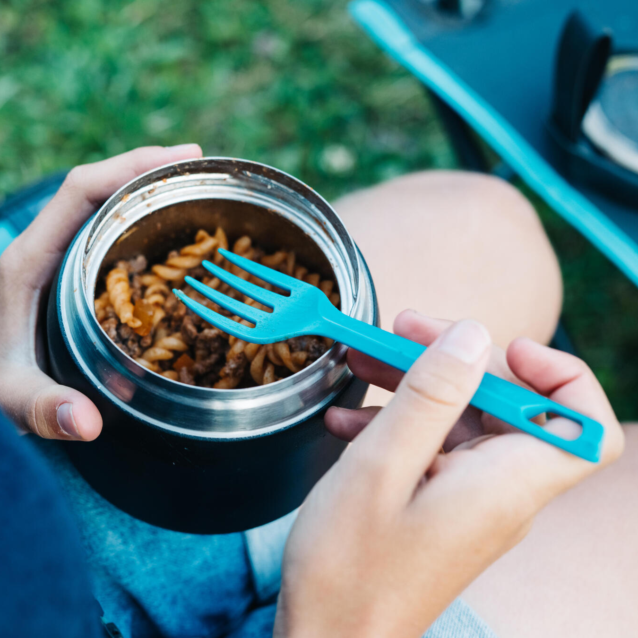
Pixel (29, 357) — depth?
About 0.34 m.
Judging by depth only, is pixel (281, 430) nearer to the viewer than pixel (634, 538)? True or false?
True.
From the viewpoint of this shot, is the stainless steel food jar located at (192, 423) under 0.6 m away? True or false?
True.
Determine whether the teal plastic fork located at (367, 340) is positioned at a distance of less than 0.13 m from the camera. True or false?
False.
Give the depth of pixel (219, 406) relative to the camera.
About 0.29 m.
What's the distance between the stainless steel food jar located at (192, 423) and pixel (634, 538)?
About 0.20 m.
